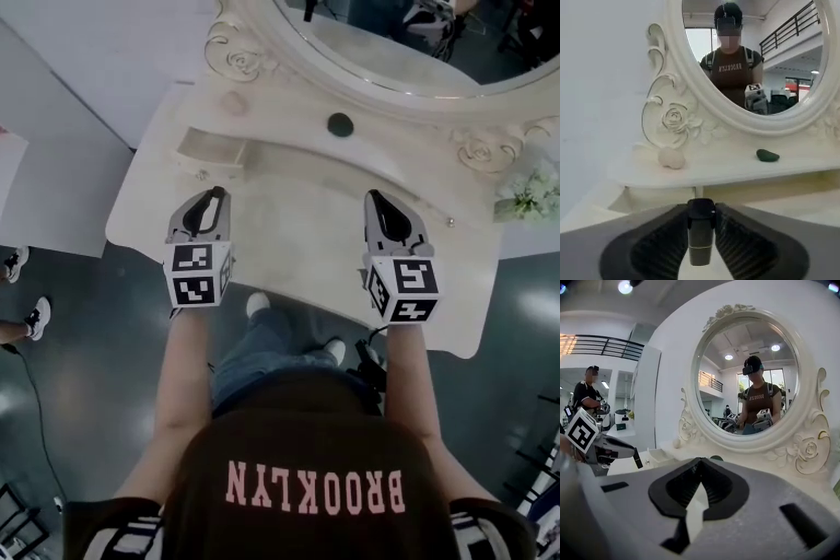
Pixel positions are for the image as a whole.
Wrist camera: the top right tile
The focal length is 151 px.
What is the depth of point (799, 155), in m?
0.350
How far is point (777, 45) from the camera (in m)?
4.919
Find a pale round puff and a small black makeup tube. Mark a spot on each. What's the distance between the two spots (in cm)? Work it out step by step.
Pale round puff: pixel (672, 157), depth ≈ 29.3 cm
Small black makeup tube: pixel (700, 237), depth ≈ 9.6 cm
Offset across the image ≈ 5.7 cm
Depth offset = 29.3 - 9.6 = 19.7 cm
Straight-line distance = sqrt(offset across the image^2 + depth offset^2) = sqrt(5.7^2 + 19.7^2) = 20.5 cm
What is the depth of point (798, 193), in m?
0.324
